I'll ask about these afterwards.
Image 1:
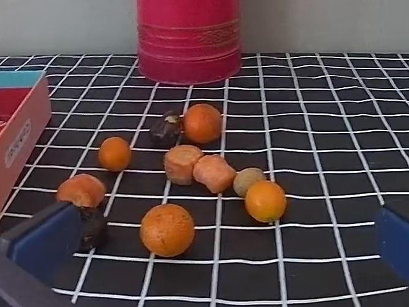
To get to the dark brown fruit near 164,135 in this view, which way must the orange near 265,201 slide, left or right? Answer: left
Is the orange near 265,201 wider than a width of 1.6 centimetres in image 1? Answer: Yep
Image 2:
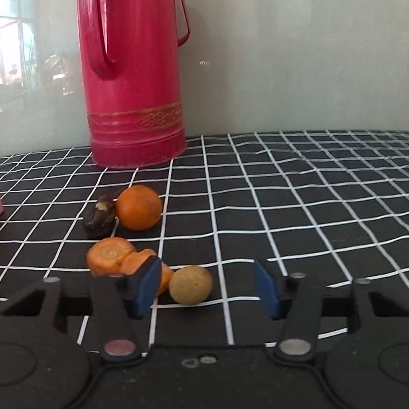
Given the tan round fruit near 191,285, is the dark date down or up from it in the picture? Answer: up
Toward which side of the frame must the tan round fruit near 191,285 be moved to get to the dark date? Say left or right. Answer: left
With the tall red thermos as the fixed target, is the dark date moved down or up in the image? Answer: up
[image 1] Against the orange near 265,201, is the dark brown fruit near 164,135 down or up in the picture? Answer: up
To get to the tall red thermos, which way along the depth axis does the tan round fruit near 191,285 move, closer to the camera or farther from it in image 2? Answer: farther
